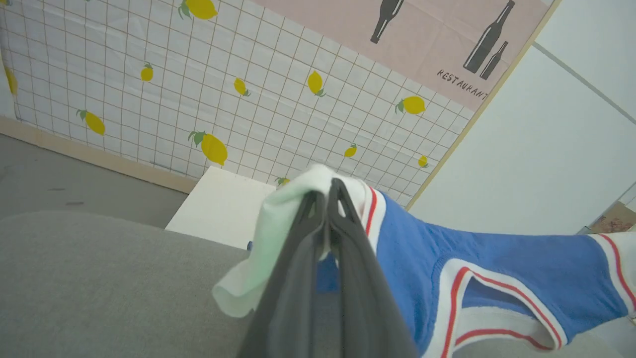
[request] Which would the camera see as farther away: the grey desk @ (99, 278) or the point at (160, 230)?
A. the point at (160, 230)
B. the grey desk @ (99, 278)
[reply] A
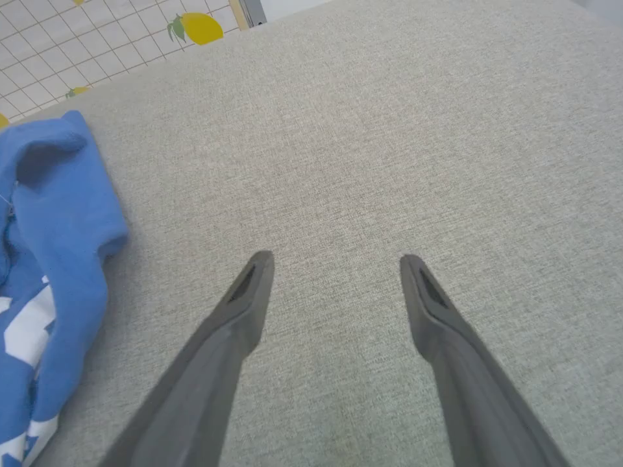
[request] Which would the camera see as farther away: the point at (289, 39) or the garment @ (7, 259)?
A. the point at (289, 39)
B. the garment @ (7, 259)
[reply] A
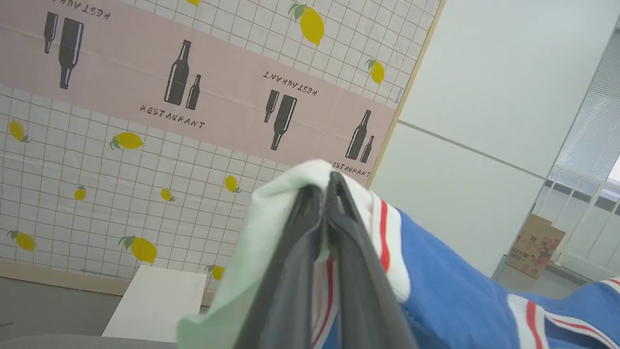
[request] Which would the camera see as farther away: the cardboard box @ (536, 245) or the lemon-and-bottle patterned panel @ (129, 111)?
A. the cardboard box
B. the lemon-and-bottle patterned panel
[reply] A
